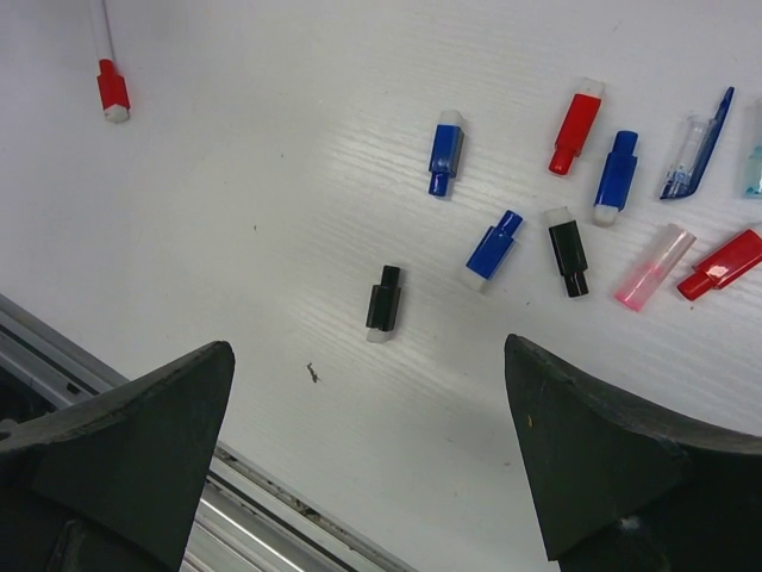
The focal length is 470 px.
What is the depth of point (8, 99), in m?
0.358
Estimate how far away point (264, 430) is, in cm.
28.1
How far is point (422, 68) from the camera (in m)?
0.240
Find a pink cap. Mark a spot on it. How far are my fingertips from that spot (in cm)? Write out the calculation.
Where the fingertips would meet: pixel (366, 350), depth: about 14.9 cm
Pink cap: pixel (670, 244), depth: about 19.5 cm
Forward = object depth - fingertip depth = 19.5 - 14.9 = 4.6 cm
Right of the fingertips: about 12.5 cm
Down from the fingertips: about -3.8 cm
Distance = sqrt(forward^2 + right^2 + down^2) = sqrt(4.6^2 + 12.5^2 + (-3.8)^2) = 13.9 cm
